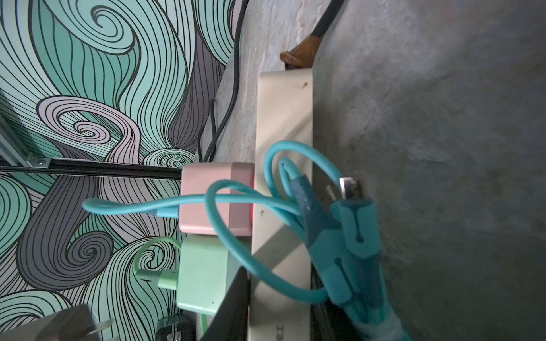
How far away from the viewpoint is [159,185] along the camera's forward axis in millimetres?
668

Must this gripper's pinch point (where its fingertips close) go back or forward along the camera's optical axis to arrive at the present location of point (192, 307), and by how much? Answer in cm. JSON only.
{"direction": "forward", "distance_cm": 2.7}

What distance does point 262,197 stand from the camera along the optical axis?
8.6cm

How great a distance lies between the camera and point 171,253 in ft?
1.96

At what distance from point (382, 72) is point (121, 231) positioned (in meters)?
0.73

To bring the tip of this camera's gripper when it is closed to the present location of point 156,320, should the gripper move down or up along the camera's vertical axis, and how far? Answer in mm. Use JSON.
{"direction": "down", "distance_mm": 332}

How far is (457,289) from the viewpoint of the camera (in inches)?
2.61

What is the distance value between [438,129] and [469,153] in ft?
0.04

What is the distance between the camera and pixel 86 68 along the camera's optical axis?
0.35 meters

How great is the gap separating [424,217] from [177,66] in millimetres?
449

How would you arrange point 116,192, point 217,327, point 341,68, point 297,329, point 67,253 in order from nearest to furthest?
point 217,327 → point 297,329 → point 341,68 → point 67,253 → point 116,192

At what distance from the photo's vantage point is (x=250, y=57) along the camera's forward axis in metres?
0.24

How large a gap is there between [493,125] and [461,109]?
0.01 metres

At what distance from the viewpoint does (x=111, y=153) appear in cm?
56.4

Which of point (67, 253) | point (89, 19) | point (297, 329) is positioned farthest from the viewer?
point (67, 253)

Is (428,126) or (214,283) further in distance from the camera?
(214,283)

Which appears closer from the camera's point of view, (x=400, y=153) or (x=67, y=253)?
(x=400, y=153)

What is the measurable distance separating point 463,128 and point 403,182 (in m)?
0.03

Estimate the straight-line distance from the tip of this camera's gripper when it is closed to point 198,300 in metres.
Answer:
0.06

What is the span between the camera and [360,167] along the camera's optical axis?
101 mm

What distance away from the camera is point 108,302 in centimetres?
48.9

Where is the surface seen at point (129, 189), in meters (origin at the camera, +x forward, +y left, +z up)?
(0.619, 0.482, -0.063)

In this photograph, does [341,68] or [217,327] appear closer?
[217,327]

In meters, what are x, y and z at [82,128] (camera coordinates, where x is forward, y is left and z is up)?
(0.468, 0.481, 0.091)

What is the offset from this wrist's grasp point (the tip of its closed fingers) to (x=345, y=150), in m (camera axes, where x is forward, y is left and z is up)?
(0.015, -0.038, 0.060)

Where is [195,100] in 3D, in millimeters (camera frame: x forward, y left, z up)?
(453, 196, 150)

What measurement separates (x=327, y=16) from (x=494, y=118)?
0.357 ft
